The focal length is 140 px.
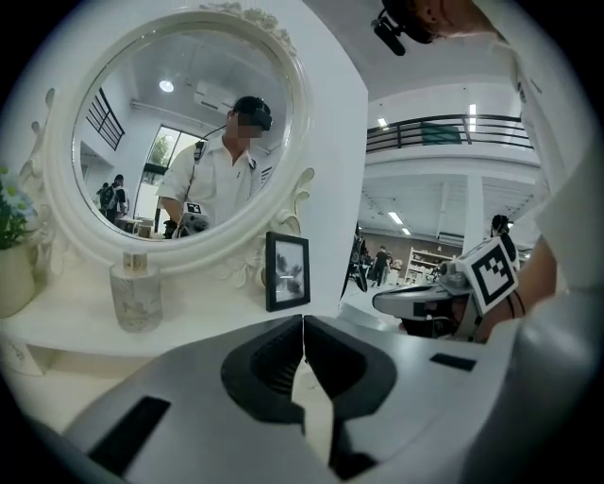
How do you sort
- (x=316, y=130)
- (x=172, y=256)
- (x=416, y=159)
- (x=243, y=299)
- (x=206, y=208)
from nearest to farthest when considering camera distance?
1. (x=172, y=256)
2. (x=206, y=208)
3. (x=243, y=299)
4. (x=316, y=130)
5. (x=416, y=159)

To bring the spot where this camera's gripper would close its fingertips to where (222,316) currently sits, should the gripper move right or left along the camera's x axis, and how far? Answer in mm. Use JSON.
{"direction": "left", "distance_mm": 140}

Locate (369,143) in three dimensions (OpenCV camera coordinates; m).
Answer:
(1.520, -2.236, 2.604)

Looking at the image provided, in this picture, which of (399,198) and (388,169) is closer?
(388,169)

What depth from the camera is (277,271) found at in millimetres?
282

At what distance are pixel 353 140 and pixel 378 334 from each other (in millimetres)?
722

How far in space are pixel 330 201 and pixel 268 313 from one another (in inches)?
15.38

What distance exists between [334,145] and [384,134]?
3213 millimetres

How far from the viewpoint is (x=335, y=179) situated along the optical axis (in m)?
0.474

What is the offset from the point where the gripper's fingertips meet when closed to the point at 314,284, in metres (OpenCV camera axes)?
(0.039, 0.085, 0.366)

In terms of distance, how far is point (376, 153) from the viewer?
227.9 centimetres

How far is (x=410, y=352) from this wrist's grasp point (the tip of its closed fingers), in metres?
0.077

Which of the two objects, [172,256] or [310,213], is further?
[310,213]

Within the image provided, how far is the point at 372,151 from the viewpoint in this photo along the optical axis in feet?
8.349

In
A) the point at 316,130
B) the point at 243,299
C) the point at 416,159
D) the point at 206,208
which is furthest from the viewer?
the point at 416,159

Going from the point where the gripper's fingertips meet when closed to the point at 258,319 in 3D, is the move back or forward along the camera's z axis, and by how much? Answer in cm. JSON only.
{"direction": "forward", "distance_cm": 11.4}

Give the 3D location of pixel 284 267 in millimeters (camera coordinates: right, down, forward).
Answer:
(-35, 51, 296)

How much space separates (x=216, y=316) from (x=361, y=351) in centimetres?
23.4

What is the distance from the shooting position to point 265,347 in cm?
6.2

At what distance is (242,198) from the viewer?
10.62 inches

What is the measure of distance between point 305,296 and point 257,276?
12.1 cm

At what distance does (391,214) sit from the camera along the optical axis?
398.5 cm

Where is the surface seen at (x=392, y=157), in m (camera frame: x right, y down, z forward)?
(1.614, -1.533, 2.047)

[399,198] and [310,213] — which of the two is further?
[399,198]

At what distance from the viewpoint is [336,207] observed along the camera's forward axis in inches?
19.88

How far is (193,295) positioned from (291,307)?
193mm

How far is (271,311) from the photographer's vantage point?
0.835 feet
